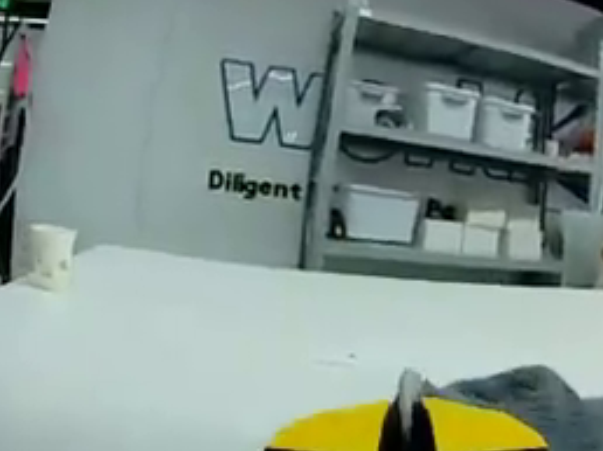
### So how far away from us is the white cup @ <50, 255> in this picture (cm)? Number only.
63.3

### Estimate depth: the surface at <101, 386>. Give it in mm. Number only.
392

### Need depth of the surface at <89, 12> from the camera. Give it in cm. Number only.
247.4

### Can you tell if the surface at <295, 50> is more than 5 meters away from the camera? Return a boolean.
False

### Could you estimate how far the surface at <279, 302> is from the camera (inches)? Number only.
31.7

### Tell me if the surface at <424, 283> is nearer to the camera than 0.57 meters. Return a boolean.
False

